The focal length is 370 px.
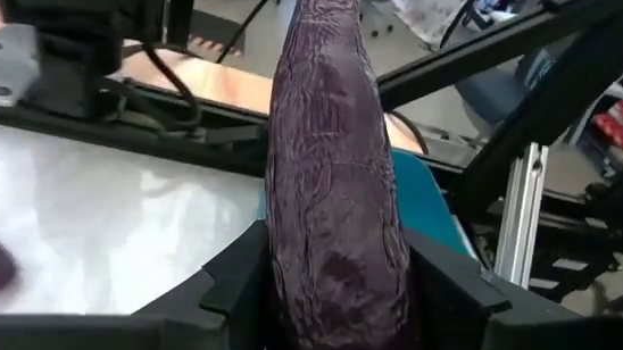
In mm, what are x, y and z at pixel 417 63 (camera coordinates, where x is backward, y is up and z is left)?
(-270, 81, -77)

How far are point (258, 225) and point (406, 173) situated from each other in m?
0.212

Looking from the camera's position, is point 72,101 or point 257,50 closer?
point 72,101

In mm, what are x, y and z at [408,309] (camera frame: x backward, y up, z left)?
(-75, -27, -20)

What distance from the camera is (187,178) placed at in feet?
0.941

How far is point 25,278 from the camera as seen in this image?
0.634 feet

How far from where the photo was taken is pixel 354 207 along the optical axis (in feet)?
0.268

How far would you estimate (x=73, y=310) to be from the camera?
0.191 m

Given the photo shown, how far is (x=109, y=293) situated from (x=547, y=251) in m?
0.436

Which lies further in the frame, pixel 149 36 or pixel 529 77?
pixel 529 77

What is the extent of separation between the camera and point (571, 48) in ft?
0.893

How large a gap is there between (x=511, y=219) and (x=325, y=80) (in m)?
0.295

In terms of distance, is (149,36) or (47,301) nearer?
(47,301)

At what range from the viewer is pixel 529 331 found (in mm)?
50

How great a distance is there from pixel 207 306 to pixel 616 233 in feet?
1.727

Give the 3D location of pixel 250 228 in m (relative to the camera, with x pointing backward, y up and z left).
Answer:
(-0.099, -0.015, 0.017)

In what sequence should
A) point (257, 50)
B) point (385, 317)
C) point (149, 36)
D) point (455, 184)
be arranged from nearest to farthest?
point (385, 317)
point (149, 36)
point (455, 184)
point (257, 50)

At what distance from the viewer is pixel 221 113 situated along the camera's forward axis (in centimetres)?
33.2

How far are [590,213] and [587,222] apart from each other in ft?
0.084

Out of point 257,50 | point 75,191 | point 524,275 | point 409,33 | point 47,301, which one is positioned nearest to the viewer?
point 47,301

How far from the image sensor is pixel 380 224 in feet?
0.263

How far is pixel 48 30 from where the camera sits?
23.3cm

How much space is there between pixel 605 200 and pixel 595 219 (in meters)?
0.032
